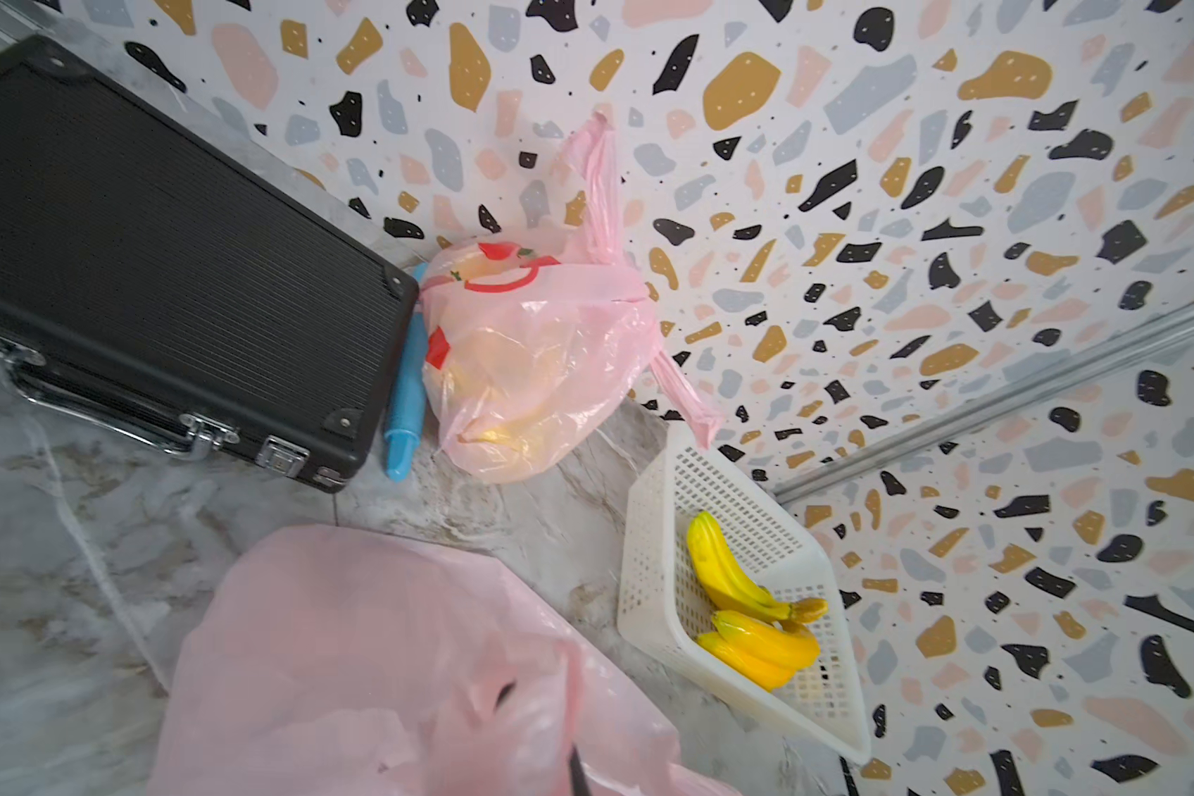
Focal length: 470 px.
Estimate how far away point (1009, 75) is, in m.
0.42
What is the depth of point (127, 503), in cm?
29.5
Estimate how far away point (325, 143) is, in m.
0.48
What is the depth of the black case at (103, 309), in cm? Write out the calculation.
Physical size ≈ 21.2 cm
Opposite edges: (42, 403), (211, 147)
Size in the image = √((211 - 42)² + (403 - 147)²) = 307 px
Depth = focal length × physical size / size in the image = 470 × 21.2 / 307 = 32.5 cm
